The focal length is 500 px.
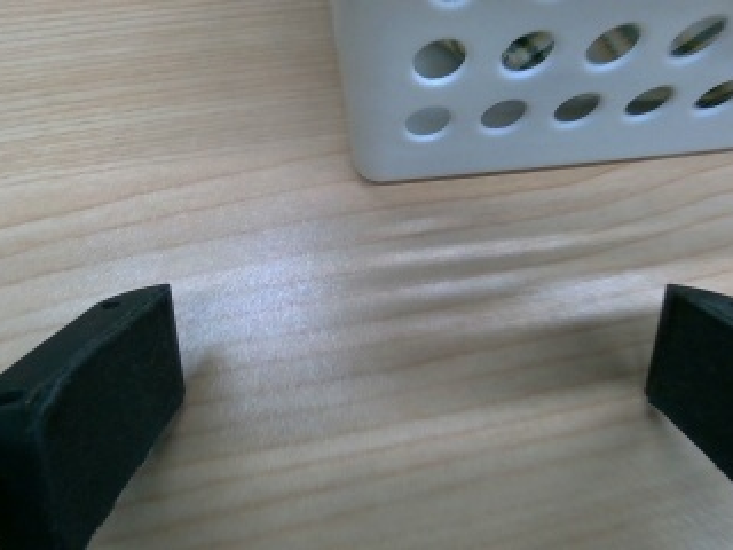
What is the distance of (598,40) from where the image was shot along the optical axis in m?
0.09

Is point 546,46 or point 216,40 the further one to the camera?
point 216,40

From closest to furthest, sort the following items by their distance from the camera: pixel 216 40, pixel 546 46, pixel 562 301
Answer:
pixel 546 46 < pixel 562 301 < pixel 216 40

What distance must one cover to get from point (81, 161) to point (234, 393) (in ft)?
0.23

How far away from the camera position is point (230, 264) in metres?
0.11

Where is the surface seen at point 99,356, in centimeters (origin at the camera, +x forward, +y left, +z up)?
(6.5, 3.5, -1.1)

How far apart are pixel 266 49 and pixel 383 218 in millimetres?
62

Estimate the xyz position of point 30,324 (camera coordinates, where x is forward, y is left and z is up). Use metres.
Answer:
(0.103, 0.070, -0.010)

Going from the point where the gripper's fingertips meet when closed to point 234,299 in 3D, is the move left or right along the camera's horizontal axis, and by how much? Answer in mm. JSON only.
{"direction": "left", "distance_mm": 37}

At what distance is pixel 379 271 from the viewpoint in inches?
4.31

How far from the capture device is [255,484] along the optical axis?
91 millimetres

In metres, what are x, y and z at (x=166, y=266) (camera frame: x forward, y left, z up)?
(0.109, 0.044, 0.002)

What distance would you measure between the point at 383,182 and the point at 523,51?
0.04 m

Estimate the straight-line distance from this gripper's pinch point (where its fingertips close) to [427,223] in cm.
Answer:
2.0

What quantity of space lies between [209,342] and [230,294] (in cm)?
1.1

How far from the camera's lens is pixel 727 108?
10.4 cm

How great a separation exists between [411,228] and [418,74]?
0.126ft

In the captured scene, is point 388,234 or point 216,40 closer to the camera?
point 388,234

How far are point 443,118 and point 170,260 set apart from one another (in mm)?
66

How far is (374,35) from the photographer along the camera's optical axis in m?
0.08

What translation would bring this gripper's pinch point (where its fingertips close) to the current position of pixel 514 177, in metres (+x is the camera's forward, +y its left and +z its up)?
(0.006, -0.026, 0.031)

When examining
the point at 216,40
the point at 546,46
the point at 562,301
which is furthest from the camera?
the point at 216,40

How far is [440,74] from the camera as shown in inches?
3.41

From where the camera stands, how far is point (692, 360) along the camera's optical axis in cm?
7.8

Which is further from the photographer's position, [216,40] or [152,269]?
[216,40]

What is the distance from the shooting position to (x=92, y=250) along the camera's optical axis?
0.362 ft

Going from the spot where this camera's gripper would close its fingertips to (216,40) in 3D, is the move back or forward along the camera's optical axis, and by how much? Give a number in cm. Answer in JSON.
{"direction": "forward", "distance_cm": 2.4}
